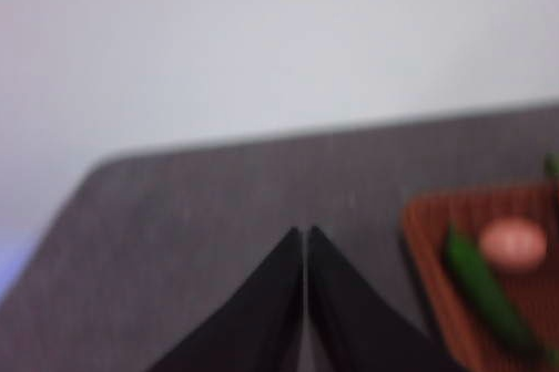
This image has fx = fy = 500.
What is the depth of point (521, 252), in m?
0.437
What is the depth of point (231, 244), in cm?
55.6
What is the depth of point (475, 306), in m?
0.413
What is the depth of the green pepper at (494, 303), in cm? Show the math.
True span ≈ 2.6 cm
Opposite edges: (480, 315), (505, 295)
Span in the image = √((505 - 480)² + (315 - 295)²) = 32 px
Depth = focal length · true span / span in the image = 500 · 2.6 / 32 = 40.6 cm
